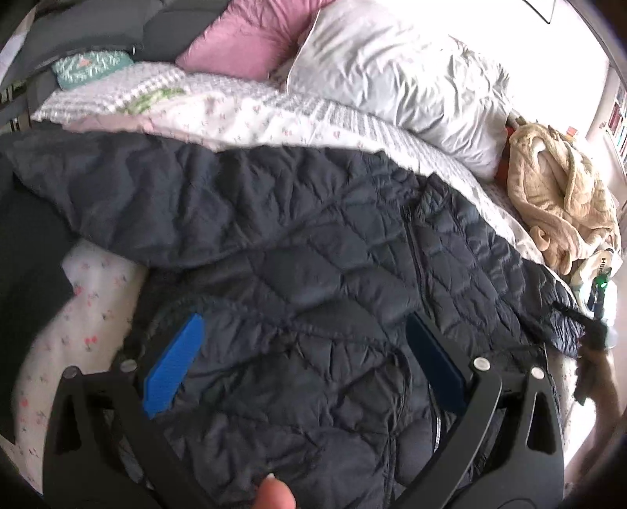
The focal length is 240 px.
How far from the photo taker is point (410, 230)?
0.326 metres

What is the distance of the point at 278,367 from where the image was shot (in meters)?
0.167

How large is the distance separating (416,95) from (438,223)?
44.5 centimetres

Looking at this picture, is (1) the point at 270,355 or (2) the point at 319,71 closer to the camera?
(1) the point at 270,355

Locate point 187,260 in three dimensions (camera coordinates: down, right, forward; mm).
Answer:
(8, -105, 195)

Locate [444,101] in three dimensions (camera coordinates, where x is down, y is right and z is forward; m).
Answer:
(-0.447, 0.414, 0.531)

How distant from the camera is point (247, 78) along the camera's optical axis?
1.995 feet

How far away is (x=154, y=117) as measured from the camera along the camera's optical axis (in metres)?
0.315

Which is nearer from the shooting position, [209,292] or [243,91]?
[209,292]

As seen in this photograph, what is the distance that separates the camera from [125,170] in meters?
0.190

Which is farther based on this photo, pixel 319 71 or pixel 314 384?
pixel 319 71

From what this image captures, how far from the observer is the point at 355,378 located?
0.583 feet

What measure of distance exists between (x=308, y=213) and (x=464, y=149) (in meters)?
0.669

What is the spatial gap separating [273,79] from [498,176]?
0.871m

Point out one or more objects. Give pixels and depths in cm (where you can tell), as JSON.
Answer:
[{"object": "bed", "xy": [274, 113], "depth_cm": 38.2}, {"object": "quilted dark jacket", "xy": [313, 254], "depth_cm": 25.4}, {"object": "beige robe", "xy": [564, 195]}, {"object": "flowered bedsheet", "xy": [98, 321]}]

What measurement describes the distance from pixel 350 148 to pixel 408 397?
0.357m

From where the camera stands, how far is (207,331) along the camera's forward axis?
0.162 meters

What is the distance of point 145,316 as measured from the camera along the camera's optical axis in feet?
0.521
